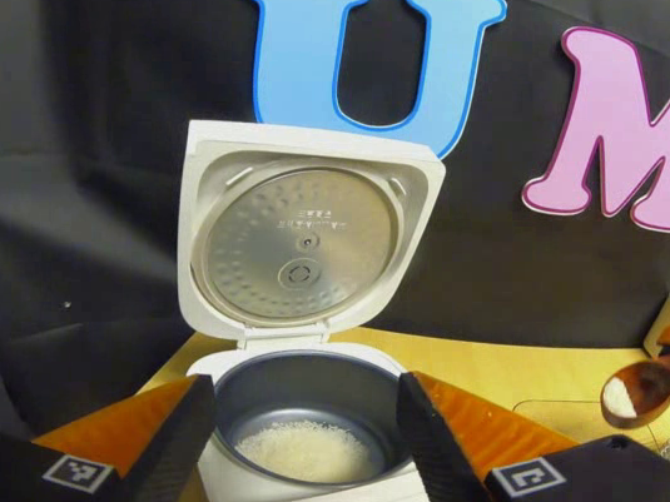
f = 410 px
Q1. The surface at (440,312): less than 400 mm from camera? Return JSON.
A1. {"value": false}

Q2. Find the depth of the surface at (303,387). Measure in millimeters. Return JSON.
A2. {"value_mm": 441}

Q3. Distance of the surface at (38,391) relative to the surface at (36,189), in millimeters? Return JSON.
A3. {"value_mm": 468}

